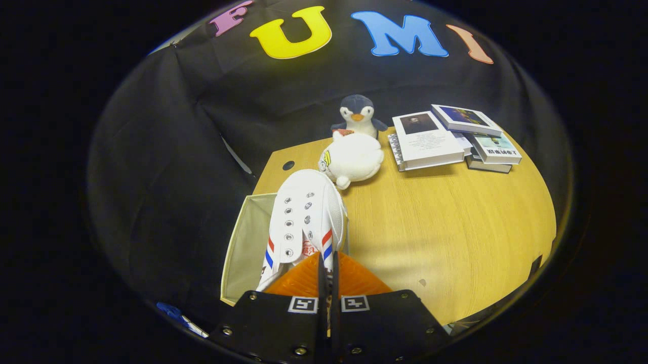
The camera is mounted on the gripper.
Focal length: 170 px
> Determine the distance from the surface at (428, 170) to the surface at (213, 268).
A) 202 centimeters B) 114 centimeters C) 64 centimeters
B
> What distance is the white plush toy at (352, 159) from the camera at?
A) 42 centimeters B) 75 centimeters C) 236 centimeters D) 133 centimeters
A
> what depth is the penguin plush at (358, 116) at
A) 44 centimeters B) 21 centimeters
A
